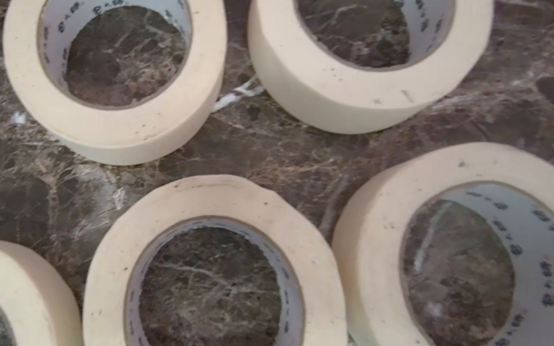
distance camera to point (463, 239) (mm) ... 228
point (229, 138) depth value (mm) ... 209
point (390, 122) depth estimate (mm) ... 210
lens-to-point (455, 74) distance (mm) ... 203
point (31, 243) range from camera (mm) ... 172
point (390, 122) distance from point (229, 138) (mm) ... 84
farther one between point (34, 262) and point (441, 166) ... point (441, 166)
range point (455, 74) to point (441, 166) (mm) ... 44
